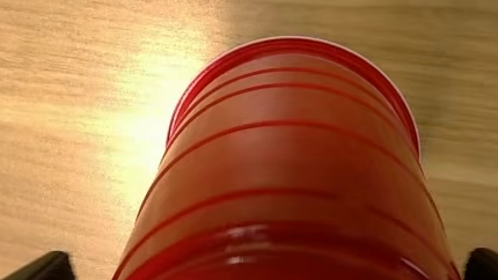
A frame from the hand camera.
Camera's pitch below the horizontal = 70°
